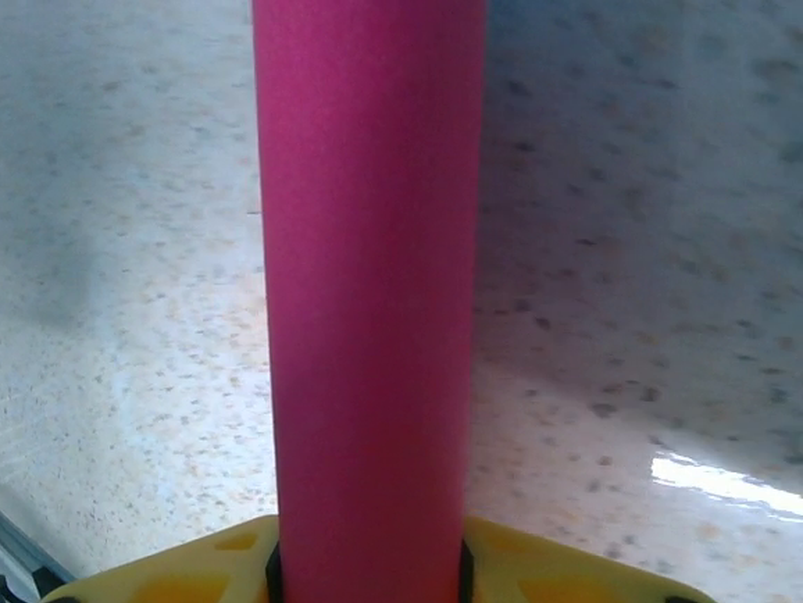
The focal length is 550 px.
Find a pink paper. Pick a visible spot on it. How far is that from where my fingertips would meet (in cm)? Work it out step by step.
Where the fingertips would meet: pixel (368, 541), depth: about 9.3 cm
Pink paper: pixel (368, 86), depth: about 5.7 cm
Ahead = object depth - fingertip depth = 5.7 - 9.3 = -3.6 cm
Right of the fingertips: about -0.1 cm
Down from the fingertips: about -6.1 cm
Straight-line distance = sqrt(ahead^2 + right^2 + down^2) = sqrt((-3.6)^2 + (-0.1)^2 + (-6.1)^2) = 7.1 cm
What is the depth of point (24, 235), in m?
0.27
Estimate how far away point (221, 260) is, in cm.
17.6
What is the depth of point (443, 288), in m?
0.06
